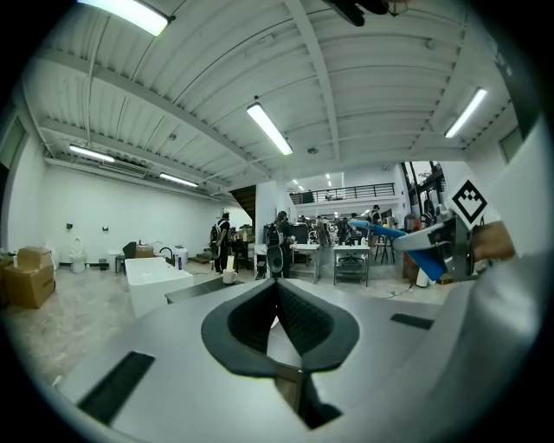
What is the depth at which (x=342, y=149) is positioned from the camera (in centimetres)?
253.7

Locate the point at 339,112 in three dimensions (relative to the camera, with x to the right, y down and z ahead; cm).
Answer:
(99.9, -161.9, 157.7)

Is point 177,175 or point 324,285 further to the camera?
point 177,175

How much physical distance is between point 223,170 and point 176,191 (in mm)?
1970

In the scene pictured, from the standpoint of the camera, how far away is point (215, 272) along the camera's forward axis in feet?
10.364

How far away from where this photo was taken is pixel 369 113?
4.805ft

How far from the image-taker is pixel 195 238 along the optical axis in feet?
14.961

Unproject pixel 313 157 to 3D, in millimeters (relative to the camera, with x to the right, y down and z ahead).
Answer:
(931, -1459, 2919)

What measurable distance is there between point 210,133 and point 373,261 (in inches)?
175.04

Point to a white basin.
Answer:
(153, 271)

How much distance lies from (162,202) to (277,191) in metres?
3.766

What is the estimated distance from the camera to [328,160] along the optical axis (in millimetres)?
2953

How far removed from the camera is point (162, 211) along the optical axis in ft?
11.471

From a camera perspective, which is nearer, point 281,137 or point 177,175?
point 281,137

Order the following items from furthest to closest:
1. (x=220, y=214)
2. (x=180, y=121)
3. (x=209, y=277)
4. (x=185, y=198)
(x=220, y=214), (x=185, y=198), (x=209, y=277), (x=180, y=121)

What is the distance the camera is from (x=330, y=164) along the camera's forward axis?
2938 millimetres

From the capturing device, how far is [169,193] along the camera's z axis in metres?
3.691

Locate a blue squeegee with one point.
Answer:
[424, 259]

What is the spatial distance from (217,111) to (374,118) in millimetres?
2510
